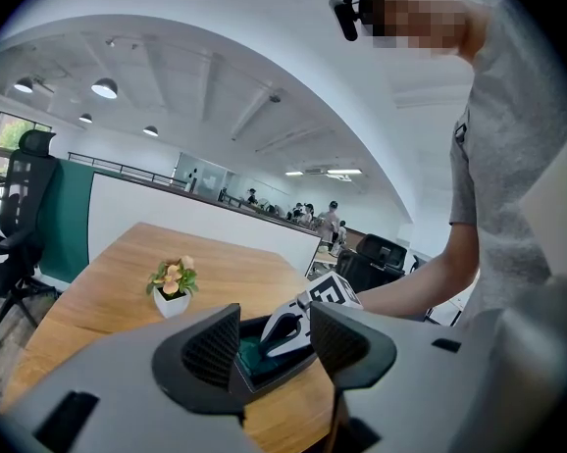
**Question:** What's the distance from my viewpoint to point (208, 151) (centimeters)?
**Answer:** 477 centimetres.

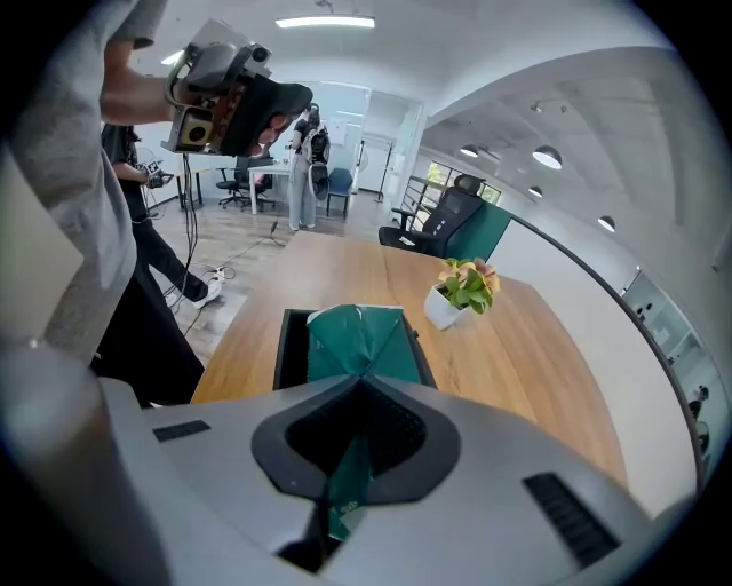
**Question:** What's the distance from my viewpoint to point (418, 168) (centimeters)?
**Answer:** 443 centimetres.

